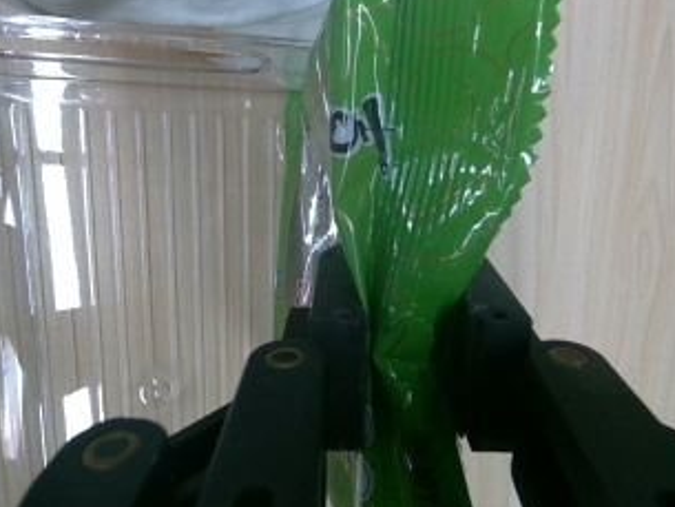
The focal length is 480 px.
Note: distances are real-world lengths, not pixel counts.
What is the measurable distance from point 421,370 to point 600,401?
0.087 feet

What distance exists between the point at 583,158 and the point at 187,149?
185 millimetres

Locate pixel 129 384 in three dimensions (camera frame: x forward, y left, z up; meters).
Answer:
(0.210, 0.089, -0.056)

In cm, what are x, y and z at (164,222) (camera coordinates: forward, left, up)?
(20.1, 7.1, 1.3)

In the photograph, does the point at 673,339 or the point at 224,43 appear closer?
the point at 224,43

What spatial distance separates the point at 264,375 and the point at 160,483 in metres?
0.018

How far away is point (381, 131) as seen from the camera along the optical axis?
0.065m

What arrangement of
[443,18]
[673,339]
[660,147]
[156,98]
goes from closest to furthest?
[443,18] → [156,98] → [660,147] → [673,339]

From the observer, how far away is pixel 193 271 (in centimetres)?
20.6

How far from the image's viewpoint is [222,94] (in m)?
0.196

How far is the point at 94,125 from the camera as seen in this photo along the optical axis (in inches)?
7.46

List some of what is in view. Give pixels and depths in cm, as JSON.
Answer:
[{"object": "green snack packet", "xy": [430, 153], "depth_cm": 6.6}]

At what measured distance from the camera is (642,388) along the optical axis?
0.263 metres

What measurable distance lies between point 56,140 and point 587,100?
0.233m

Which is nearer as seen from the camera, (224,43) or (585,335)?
(224,43)

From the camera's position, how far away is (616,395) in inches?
2.43

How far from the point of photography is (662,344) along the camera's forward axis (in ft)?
0.853

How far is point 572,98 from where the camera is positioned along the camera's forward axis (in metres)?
0.224
